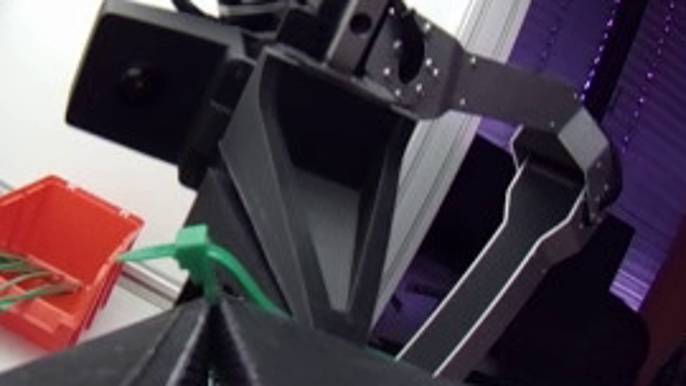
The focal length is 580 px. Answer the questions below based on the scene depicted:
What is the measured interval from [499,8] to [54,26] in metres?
0.656

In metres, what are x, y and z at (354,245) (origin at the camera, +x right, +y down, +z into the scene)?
(0.003, 0.012, 0.137)

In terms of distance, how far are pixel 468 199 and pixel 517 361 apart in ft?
1.975

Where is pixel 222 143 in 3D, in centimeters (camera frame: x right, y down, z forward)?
(-3.3, -1.4, 15.5)

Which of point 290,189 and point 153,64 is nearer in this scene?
point 290,189

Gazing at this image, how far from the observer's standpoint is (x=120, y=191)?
80.5cm

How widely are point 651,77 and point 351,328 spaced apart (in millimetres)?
2806

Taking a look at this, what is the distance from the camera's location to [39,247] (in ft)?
2.207

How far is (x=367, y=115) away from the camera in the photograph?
0.520 ft

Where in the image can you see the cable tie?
[199,260]

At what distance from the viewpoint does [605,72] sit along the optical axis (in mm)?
2401

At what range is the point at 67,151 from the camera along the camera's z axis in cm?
79.3

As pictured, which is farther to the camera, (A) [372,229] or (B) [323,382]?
(A) [372,229]

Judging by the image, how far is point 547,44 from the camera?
2432 millimetres

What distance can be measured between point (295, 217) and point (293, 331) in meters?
0.042

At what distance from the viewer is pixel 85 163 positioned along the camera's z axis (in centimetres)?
79.6

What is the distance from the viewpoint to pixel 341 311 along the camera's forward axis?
4.47 inches

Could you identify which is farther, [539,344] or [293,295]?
[539,344]
